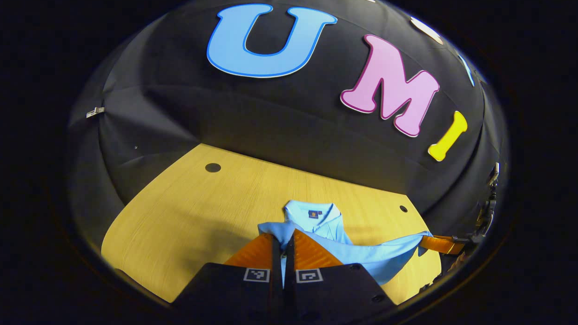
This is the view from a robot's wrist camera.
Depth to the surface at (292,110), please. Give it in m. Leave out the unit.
0.403
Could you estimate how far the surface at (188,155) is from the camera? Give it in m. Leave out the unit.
0.481
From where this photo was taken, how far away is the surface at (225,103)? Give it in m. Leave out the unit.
0.397
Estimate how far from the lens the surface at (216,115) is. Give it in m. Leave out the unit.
0.430
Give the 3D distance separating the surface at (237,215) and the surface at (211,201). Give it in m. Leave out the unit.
0.084
